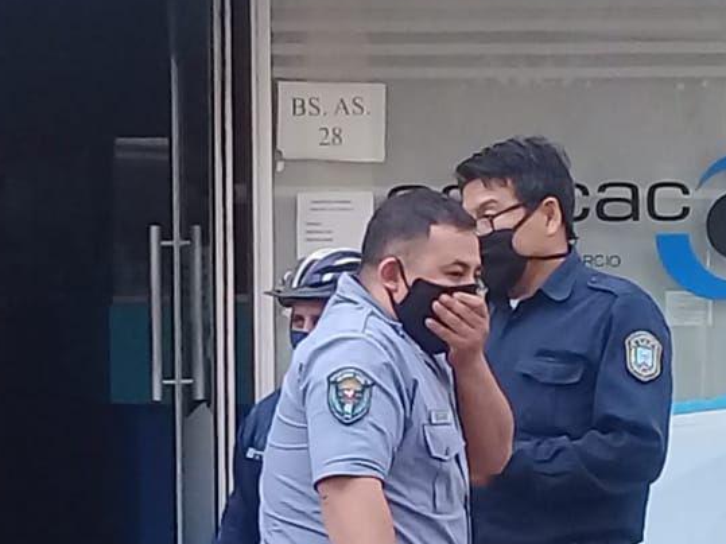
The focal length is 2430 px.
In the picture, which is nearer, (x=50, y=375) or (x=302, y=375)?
(x=302, y=375)

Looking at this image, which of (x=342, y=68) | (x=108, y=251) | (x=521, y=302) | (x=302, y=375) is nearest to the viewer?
(x=302, y=375)

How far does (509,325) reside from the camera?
5.45 m

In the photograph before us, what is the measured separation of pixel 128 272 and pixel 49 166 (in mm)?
1357

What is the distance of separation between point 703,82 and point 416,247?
133 inches

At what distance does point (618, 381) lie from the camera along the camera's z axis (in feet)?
17.3

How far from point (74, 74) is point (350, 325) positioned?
5.37m

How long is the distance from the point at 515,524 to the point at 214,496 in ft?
8.10

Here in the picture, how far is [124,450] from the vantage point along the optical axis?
358 inches

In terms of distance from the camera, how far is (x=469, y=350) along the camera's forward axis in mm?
4677

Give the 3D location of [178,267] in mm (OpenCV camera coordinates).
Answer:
(-598, -16, 7867)

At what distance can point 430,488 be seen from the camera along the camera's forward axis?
462 centimetres

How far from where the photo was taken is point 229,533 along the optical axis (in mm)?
5623

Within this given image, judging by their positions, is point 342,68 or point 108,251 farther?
point 108,251

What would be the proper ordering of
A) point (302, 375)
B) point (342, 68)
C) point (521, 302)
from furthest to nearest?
1. point (342, 68)
2. point (521, 302)
3. point (302, 375)

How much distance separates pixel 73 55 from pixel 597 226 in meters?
2.81

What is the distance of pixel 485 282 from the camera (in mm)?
5404

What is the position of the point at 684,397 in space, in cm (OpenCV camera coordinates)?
(102, 40, 782)

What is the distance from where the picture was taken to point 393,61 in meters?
7.60

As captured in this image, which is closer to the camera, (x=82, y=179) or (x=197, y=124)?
(x=197, y=124)

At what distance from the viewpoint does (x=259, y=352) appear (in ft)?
24.3

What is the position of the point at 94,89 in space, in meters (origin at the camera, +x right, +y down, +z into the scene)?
(-1.07, -0.73, 9.73)

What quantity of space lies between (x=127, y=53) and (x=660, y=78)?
244 centimetres
